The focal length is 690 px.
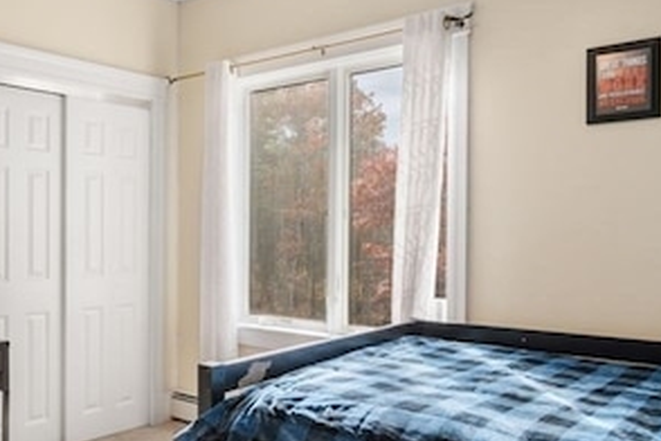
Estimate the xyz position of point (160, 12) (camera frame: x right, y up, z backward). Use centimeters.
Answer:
(-108, 130, -422)

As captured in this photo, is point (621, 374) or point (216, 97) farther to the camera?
point (216, 97)

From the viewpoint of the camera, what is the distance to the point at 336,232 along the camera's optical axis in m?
3.70

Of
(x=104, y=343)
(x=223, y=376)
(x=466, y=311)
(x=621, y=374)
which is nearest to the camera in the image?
(x=223, y=376)

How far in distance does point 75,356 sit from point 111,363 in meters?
0.26

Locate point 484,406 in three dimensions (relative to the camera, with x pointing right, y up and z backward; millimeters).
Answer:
(384, -482, -1851)

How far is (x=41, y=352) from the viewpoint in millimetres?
3523

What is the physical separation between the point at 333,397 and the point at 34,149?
2.44 m

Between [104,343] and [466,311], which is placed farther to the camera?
[104,343]

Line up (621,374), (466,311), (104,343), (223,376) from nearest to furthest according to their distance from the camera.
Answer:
(223,376) < (621,374) < (466,311) < (104,343)

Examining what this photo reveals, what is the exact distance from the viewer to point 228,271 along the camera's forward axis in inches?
153

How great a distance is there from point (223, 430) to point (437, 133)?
5.93 ft

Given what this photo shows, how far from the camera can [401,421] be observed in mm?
1685

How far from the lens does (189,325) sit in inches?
166

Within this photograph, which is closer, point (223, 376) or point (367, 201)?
point (223, 376)

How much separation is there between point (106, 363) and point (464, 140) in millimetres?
2335

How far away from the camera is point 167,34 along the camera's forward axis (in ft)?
14.0

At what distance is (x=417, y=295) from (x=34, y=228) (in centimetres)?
200

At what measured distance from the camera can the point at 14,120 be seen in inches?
134

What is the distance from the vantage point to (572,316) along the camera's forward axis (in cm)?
298

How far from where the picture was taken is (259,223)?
4.05 metres

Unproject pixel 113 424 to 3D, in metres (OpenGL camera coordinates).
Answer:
(-1.30, -1.21, -3.90)

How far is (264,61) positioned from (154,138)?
86 centimetres
